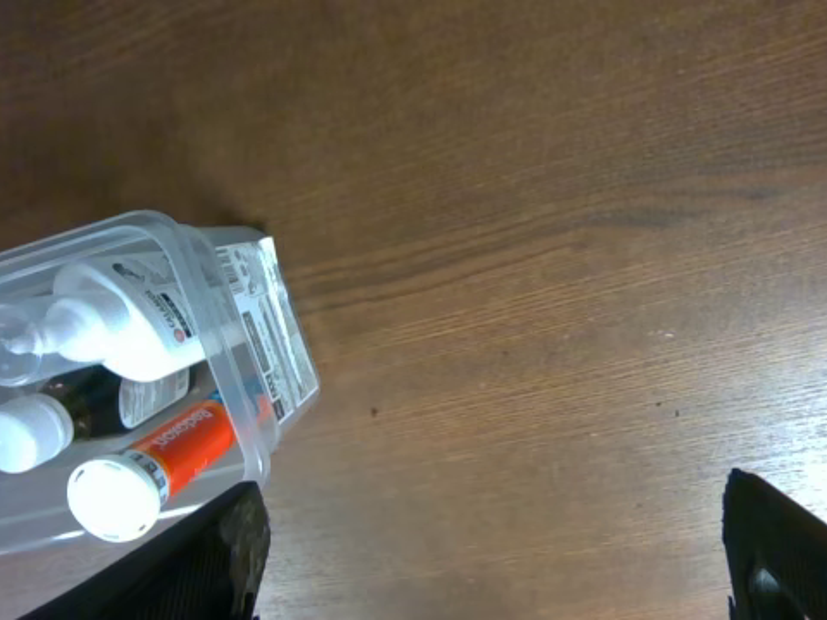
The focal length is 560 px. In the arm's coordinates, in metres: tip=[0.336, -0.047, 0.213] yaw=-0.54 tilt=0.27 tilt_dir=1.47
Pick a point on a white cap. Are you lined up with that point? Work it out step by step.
White cap: at (23, 433)
Going straight down, the gripper lands at: (521, 298)
Error right in the image ≈ -0.203 m
Error up in the image ≈ -0.043 m
Image right, in the arm's axes = (cos(yaw), sin(yaw)) = (cos(-0.54), sin(-0.54)) = (0.858, -0.514)
Image up, in the arm's axes = (-sin(yaw), cos(yaw)) = (0.514, 0.858)
Move = error right × image right + error up × image up = -0.203 × (0.858, -0.514) + (-0.043) × (0.514, 0.858) = (-0.196, 0.067) m
Target = tip + move = (0.336, -0.047) + (-0.196, 0.067) = (0.140, 0.020) m
Distance to move = √((-0.196)² + 0.067²) = 0.207 m
Lined up (within 0.02 m)? 0.207 ≥ 0.02, so no
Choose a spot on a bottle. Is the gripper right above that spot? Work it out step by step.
Bottle: at (88, 405)
Going straight down, the gripper lands at: (521, 298)
Error right in the image ≈ -0.202 m
Error up in the image ≈ -0.043 m
Image right, in the arm's axes = (cos(yaw), sin(yaw)) = (cos(-0.54), sin(-0.54)) = (0.858, -0.514)
Image up, in the arm's axes = (-sin(yaw), cos(yaw)) = (0.514, 0.858)
Move = error right × image right + error up × image up = -0.202 × (0.858, -0.514) + (-0.043) × (0.514, 0.858) = (-0.195, 0.067) m
Target = tip + move = (0.336, -0.047) + (-0.195, 0.067) = (0.141, 0.020) m
Distance to move = √((-0.195)² + 0.067²) = 0.206 m
Lined up (within 0.02 m)? 0.206 ≥ 0.02, so no
